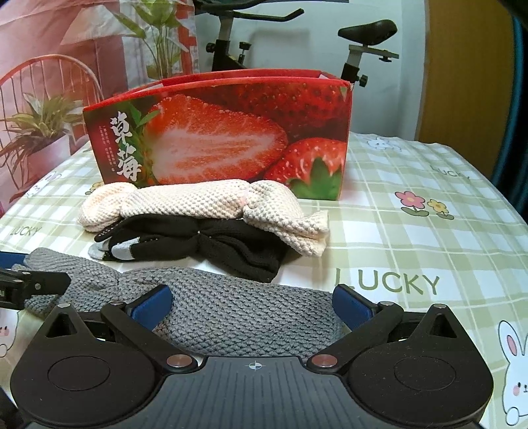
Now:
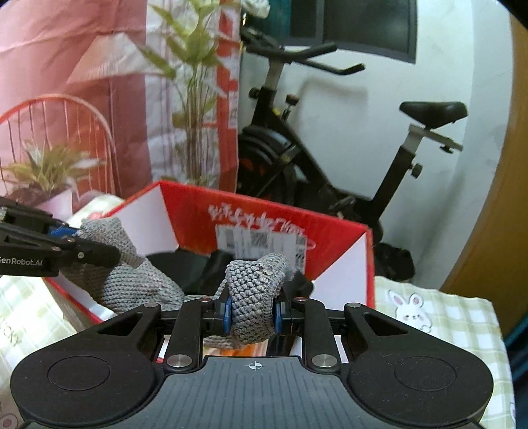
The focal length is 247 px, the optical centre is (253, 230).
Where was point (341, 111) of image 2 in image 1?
[288, 51]
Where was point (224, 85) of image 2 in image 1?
[185, 42]
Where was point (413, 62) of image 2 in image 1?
[347, 2]
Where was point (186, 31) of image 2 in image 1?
[150, 1]
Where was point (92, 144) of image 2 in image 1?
[84, 93]
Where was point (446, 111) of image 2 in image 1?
[377, 26]
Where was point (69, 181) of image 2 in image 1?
[66, 127]
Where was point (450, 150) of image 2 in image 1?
[389, 59]
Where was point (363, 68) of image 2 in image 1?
[302, 12]
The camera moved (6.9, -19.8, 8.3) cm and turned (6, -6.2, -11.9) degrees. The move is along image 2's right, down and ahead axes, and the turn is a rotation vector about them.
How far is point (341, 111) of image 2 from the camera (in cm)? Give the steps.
Match in image 1: (288, 51)
Lens distortion: too large to triangulate
Depth ≈ 98.5 cm
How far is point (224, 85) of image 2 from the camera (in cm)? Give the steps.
Match in image 1: (185, 42)
Lens distortion: too large to triangulate
Depth ≈ 76.1 cm
